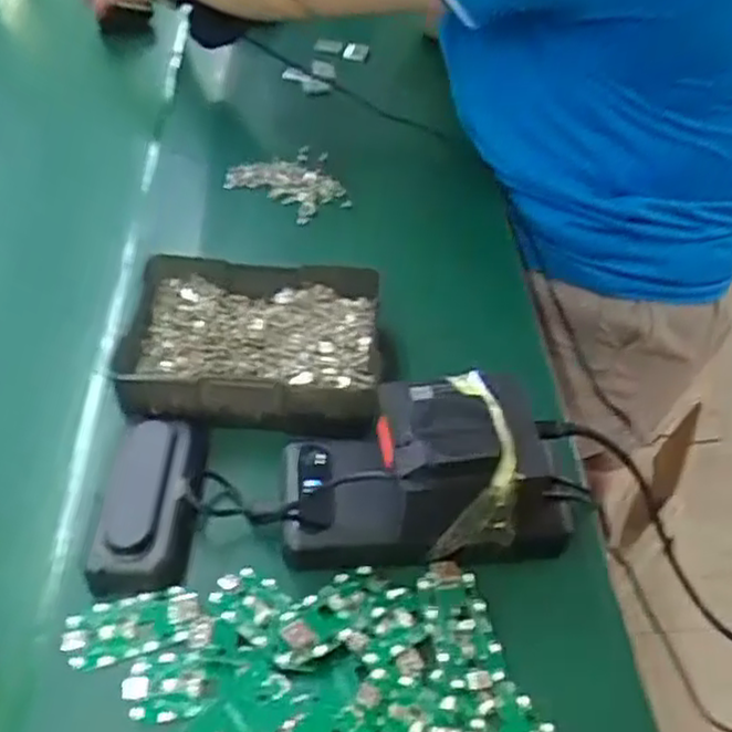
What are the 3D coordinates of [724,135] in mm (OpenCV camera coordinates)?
(302, -194, 657)

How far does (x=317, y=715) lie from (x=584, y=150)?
52.2cm

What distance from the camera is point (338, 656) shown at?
37.8 cm

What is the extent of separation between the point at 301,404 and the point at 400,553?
110mm

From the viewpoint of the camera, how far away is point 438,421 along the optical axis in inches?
15.34

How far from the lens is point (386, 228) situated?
69.7 cm

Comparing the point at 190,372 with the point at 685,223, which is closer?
the point at 190,372

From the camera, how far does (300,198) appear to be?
0.659m

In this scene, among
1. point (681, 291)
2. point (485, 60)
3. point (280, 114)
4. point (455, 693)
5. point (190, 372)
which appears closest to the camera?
point (455, 693)

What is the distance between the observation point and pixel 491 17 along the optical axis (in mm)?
579

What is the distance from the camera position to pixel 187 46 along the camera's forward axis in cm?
80.0

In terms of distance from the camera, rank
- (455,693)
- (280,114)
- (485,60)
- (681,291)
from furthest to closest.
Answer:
(280,114)
(681,291)
(485,60)
(455,693)

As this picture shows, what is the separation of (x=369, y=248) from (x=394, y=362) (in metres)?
0.181

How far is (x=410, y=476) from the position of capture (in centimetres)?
37.6

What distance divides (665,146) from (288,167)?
12.64 inches

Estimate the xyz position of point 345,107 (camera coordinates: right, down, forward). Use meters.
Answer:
(-0.020, -0.255, 0.769)

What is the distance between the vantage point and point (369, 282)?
0.537m

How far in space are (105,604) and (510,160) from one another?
0.499 metres

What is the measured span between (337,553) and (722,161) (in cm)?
49.0

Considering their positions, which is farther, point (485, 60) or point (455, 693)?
point (485, 60)

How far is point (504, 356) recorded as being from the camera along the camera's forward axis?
0.730 meters

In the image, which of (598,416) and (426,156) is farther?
(598,416)

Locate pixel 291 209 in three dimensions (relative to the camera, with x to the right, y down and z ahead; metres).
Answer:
(-0.062, -0.130, 0.647)
